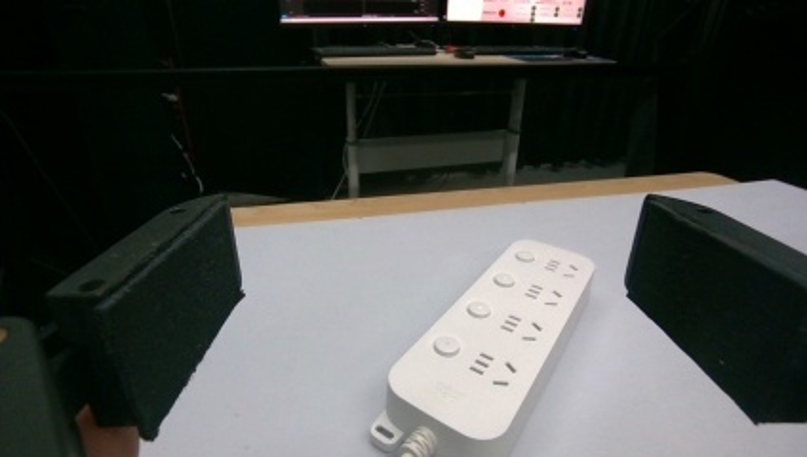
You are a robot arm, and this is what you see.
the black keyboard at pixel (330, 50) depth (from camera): 149.2 centimeters
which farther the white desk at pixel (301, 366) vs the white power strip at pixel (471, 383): the white desk
